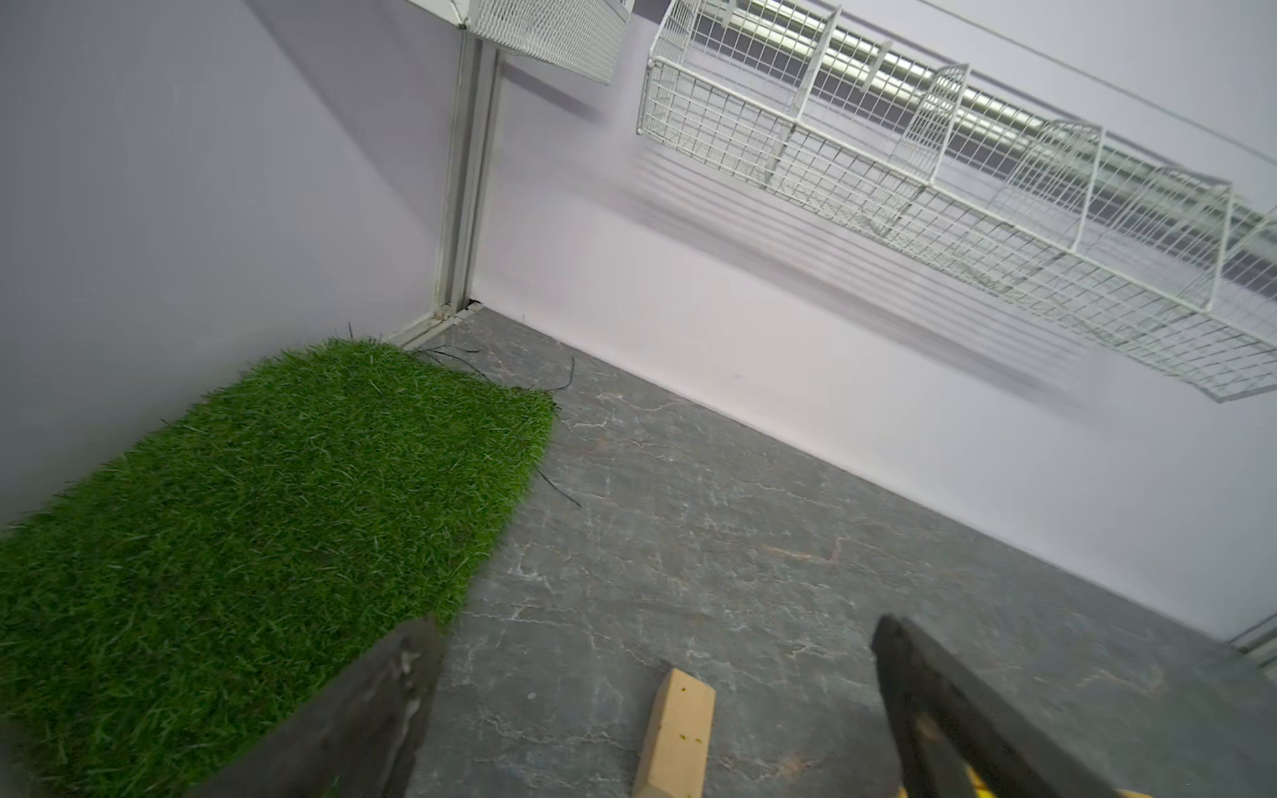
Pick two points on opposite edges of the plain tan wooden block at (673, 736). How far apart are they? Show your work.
Real size ≈ 3.4 cm
Edges: (647, 731), (708, 744)
Size in pixels = √((708 - 647)² + (744 - 731)²) = 62 px
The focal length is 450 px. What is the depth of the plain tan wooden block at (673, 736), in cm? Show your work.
Depth = focal length × real size / size in pixels = 450 × 3.4 / 62 = 24.7 cm
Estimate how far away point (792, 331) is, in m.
0.565
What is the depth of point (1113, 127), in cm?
42.6
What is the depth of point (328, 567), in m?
0.256
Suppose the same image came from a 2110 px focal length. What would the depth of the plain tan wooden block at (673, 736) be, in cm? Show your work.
Depth = focal length × real size / size in pixels = 2110 × 3.4 / 62 = 115.7 cm
